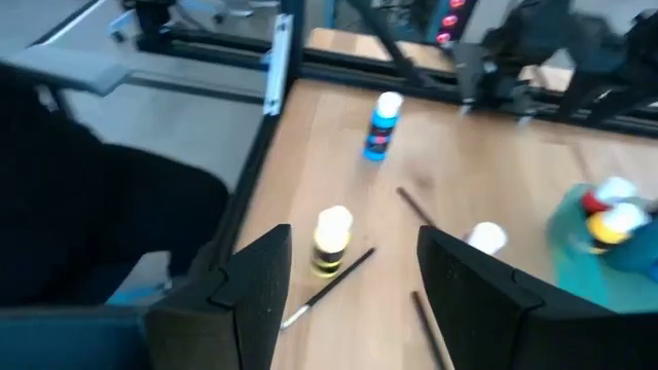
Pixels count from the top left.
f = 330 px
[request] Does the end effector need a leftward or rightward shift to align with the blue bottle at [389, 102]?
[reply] Right, that's it.
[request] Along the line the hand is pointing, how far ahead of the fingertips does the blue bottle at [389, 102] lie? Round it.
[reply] The blue bottle at [389, 102]: 0.33 metres.
